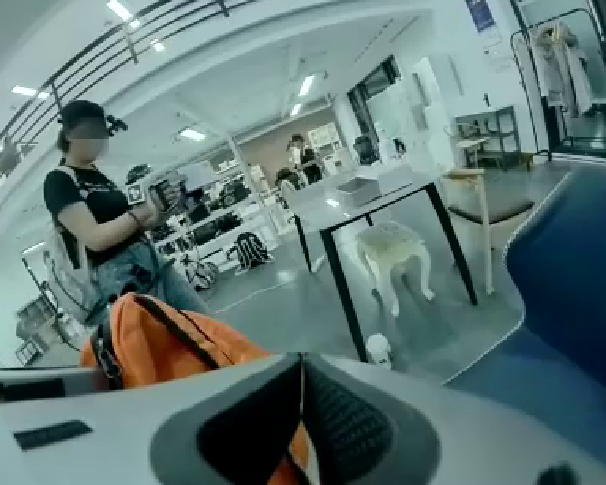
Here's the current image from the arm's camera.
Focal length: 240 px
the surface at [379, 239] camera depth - 1.245 m
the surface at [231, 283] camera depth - 2.696 m
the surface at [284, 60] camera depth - 3.301 m
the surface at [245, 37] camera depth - 2.185 m
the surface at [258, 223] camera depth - 3.307 m
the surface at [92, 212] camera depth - 0.701 m
